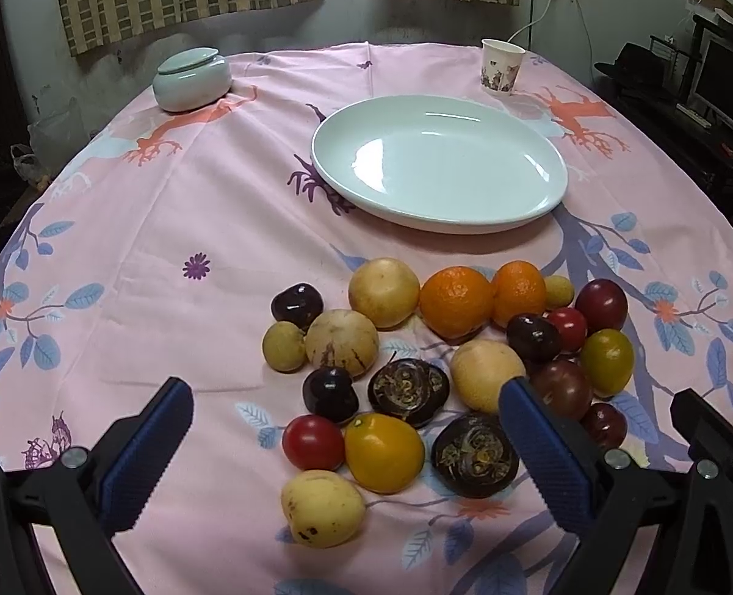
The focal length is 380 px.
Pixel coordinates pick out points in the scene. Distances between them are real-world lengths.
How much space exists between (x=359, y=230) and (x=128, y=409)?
221mm

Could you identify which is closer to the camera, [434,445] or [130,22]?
[434,445]

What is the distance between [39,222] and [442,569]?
1.629 ft

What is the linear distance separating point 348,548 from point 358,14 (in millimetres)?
1310

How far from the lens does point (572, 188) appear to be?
34.8cm

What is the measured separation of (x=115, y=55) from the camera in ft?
3.000

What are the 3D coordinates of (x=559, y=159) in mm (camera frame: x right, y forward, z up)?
(200, 330, 137)

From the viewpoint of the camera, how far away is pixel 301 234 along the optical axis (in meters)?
0.298

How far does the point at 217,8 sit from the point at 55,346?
109.8 cm

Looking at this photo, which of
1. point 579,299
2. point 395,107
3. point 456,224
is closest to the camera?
point 579,299

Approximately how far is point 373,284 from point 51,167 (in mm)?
1218

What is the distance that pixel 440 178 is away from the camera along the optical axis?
0.347 meters

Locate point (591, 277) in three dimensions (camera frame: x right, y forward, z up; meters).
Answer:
(0.188, 0.273, 0.013)

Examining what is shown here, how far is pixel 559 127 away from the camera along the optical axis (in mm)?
430

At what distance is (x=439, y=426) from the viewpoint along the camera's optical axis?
0.661 ft

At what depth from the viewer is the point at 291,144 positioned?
15.77 inches

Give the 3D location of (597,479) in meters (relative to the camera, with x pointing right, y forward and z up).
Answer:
(0.052, 0.065, -0.041)

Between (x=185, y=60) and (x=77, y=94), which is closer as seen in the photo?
(x=185, y=60)

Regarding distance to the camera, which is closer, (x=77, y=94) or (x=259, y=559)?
(x=259, y=559)

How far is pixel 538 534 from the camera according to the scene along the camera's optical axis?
0.452ft

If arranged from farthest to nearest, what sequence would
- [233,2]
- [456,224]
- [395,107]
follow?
[233,2]
[395,107]
[456,224]

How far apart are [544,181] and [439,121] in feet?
0.509

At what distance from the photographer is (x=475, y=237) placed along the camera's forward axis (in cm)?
29.9
